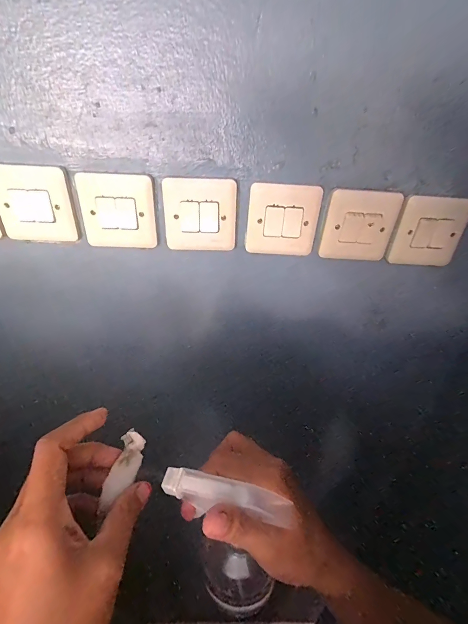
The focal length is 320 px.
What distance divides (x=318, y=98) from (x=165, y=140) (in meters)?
0.15

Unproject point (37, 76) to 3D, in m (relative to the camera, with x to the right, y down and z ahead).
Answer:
(-0.182, -0.217, 0.293)

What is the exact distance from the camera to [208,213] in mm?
348

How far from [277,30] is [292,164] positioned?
0.362ft

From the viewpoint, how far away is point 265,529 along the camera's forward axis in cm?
20.7

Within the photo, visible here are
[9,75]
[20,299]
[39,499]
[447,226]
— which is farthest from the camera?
[20,299]

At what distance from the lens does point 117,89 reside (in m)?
0.30

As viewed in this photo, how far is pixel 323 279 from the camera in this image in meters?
0.41

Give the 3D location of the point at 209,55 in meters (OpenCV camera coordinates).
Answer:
(-0.022, -0.233, 0.289)

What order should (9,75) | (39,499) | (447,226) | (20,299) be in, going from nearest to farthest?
(39,499)
(9,75)
(447,226)
(20,299)

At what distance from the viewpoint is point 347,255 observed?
37.9cm

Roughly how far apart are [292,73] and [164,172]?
15.4 cm

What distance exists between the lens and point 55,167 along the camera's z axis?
12.83 inches

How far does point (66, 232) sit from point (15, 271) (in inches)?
3.85

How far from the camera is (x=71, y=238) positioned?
0.37 meters

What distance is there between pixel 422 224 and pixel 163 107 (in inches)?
11.95

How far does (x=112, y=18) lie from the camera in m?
0.27

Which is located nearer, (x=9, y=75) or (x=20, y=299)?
(x=9, y=75)

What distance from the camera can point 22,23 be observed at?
10.75 inches

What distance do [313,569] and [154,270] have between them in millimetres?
323

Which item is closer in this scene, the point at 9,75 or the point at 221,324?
the point at 9,75

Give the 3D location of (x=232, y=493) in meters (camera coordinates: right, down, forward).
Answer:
(-0.001, 0.123, 0.215)
